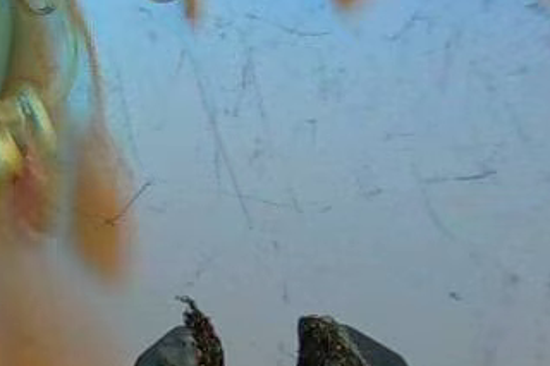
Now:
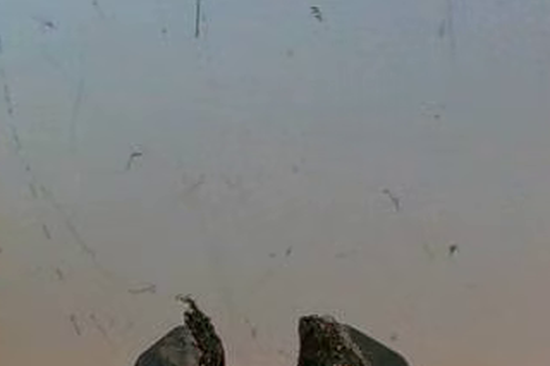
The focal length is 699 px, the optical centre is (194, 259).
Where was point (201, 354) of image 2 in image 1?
on the gripper
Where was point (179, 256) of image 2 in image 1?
out of view
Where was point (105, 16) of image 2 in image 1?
out of view
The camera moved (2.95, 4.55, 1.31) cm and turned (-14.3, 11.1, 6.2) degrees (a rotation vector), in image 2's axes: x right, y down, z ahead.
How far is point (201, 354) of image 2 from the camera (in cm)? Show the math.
In image 1: it moves with the camera, so can't triangulate
Estimated depth ≈ 9.7 cm
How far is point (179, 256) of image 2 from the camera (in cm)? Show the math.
In image 1: out of view, so can't triangulate
Estimated depth ≈ 18.3 cm
